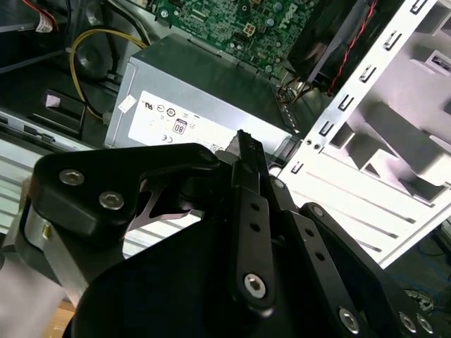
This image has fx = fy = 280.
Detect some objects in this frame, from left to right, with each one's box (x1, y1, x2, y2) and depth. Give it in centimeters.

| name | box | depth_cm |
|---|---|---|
| open metal computer case | [0, 0, 451, 267] | 36.7 |
| yellow cable | [69, 28, 147, 120] | 28.3 |
| silver power supply unit | [105, 35, 295, 155] | 20.4 |
| green circuit board | [145, 0, 319, 79] | 30.9 |
| red cable | [327, 0, 378, 96] | 16.5 |

